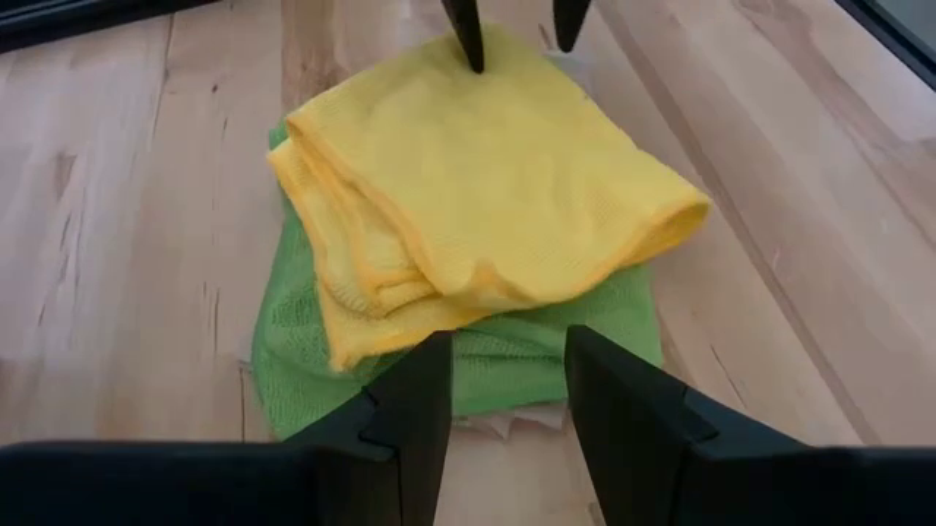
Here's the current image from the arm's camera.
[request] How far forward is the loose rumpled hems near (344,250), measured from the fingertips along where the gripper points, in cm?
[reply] Still 7.6 centimeters.
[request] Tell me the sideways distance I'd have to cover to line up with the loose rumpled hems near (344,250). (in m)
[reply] 0.059 meters to the left.
